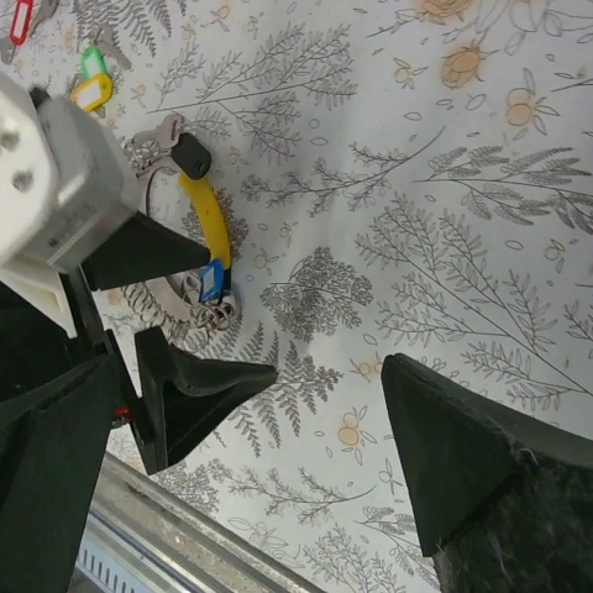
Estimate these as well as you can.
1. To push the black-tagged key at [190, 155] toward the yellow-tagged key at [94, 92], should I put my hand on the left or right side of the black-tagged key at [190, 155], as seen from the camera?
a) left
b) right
b)
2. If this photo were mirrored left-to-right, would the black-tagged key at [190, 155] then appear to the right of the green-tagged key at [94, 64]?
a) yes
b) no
b)
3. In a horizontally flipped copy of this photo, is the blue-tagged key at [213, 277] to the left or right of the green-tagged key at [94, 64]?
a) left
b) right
a)
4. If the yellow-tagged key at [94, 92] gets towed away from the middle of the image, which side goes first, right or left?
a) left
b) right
a)
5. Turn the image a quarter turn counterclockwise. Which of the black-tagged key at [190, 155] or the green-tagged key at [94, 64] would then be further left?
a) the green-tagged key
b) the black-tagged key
a)
